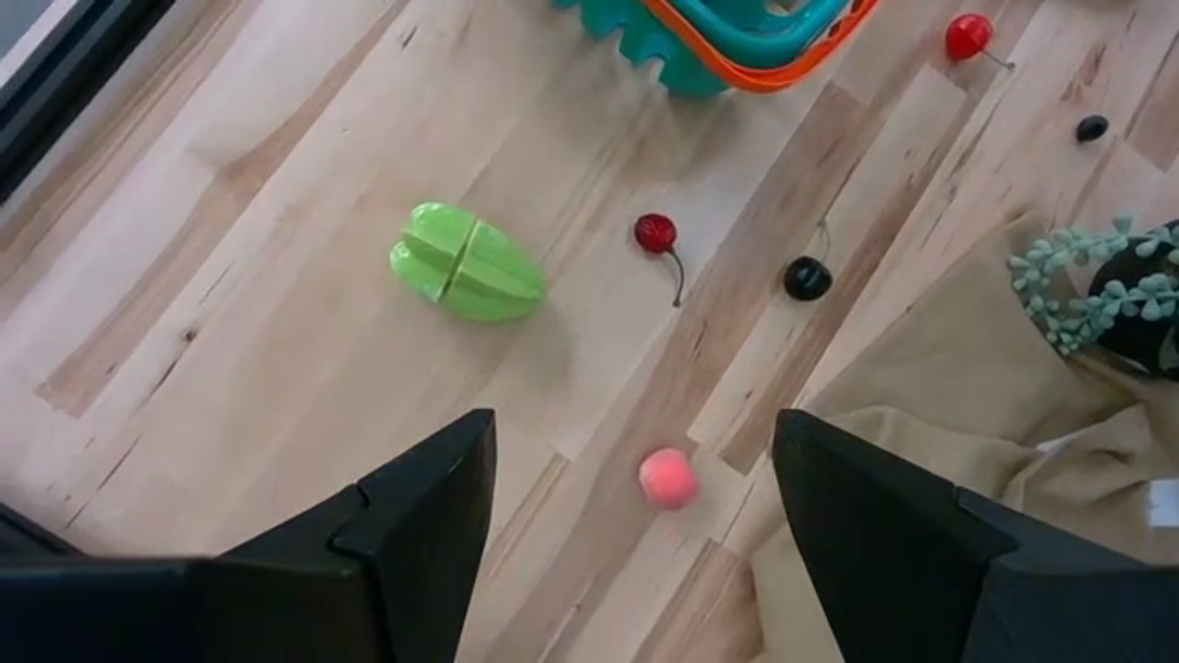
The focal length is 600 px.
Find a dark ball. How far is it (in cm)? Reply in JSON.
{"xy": [805, 277], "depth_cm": 34.1}
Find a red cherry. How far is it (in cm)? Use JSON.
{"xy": [654, 234], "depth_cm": 33.4}
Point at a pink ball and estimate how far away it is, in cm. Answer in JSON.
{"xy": [667, 481], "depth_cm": 31.6}
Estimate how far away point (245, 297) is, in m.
0.315
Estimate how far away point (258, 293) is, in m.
0.316
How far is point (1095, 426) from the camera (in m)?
0.353
